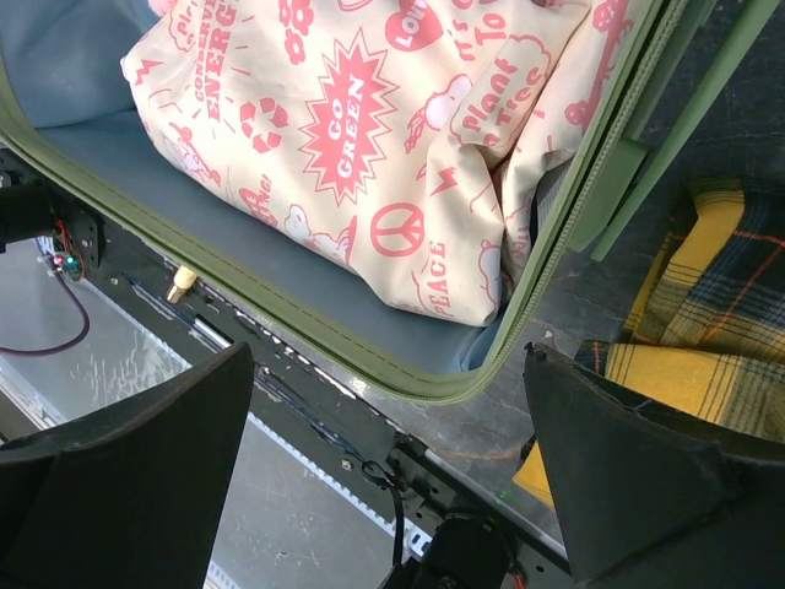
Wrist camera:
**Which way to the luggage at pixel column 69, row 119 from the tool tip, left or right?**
left

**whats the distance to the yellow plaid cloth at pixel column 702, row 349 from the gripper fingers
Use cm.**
18.5

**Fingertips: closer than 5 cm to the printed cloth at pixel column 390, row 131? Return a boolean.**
False

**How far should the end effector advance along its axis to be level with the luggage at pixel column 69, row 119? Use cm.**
26.1

